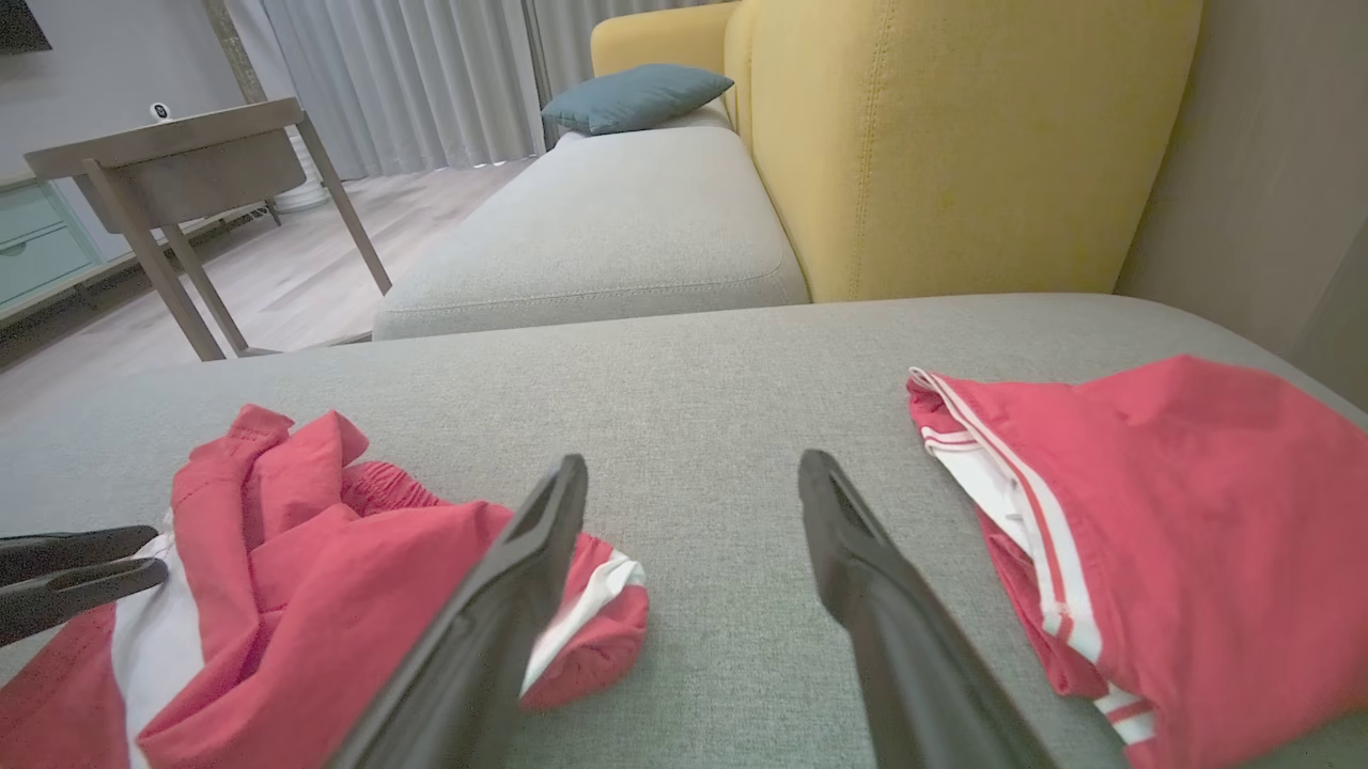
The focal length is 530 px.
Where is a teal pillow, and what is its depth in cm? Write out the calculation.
Position in the image: (620, 103)
Edges: (555, 121), (721, 75)
Apparent size = √((721 − 555)² + (121 − 75)²) = 172 px
Physical size ≈ 53.0 cm
Depth = focal length × physical size ÷ apparent size = 530 × 53.0 ÷ 172 = 163.3 cm
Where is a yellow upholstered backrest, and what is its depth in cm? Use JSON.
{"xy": [952, 121], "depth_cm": 45.5}
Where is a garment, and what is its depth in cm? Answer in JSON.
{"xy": [220, 671], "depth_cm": 14.0}
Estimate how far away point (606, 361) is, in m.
0.386
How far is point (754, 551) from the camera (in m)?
0.232
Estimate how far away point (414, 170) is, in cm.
355.5
